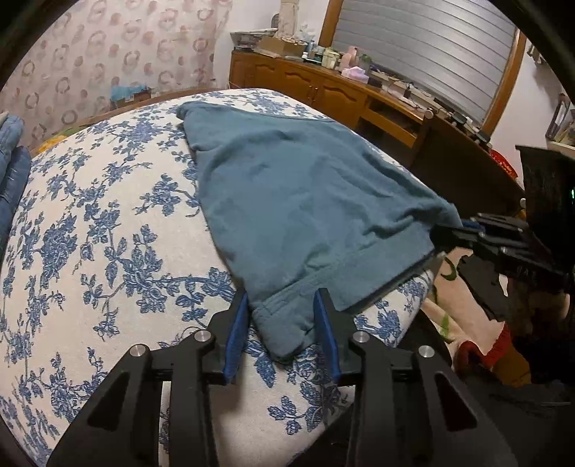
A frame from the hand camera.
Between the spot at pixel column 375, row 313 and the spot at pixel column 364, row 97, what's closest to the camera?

the spot at pixel column 375, row 313

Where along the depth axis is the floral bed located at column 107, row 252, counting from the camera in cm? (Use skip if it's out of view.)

12.6 cm

